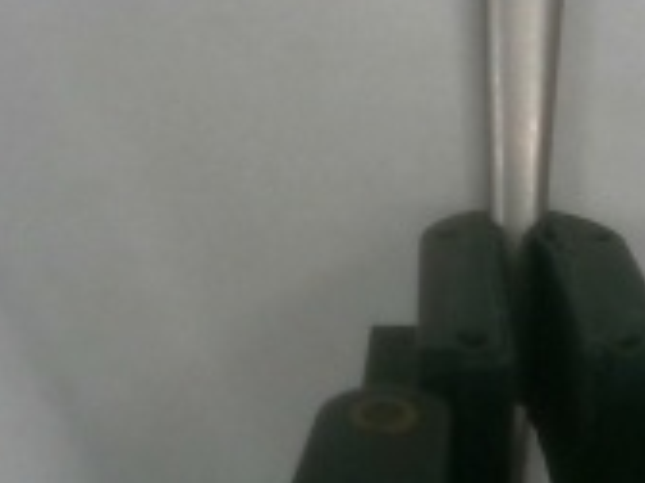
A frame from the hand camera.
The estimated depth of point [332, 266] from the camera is 11.1 cm.
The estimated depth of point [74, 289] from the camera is 11.8 cm.
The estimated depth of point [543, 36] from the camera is 9.9 cm.
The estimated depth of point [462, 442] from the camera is 7.3 cm.
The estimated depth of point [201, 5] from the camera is 10.9 cm.
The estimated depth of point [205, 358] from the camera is 11.6 cm.
